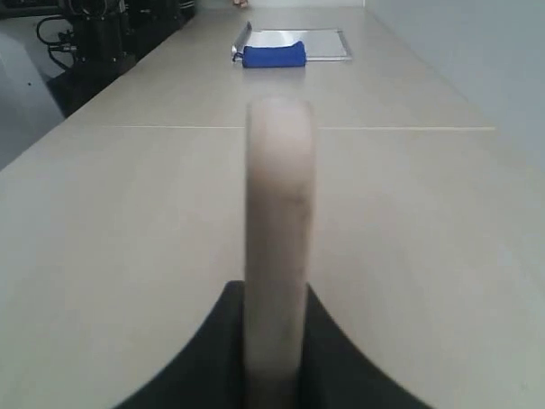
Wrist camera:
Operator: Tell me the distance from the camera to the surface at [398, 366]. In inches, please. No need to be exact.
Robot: About 13 inches
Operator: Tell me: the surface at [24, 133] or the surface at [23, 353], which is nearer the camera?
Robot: The surface at [23, 353]
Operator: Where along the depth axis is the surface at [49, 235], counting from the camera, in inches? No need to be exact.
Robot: About 18 inches
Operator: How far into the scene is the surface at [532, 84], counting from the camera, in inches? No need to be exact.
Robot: About 24 inches
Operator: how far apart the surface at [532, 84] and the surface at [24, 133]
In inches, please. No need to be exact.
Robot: About 50 inches
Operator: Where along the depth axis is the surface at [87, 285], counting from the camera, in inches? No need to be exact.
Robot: About 16 inches
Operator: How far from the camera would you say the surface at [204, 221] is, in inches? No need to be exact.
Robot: About 19 inches
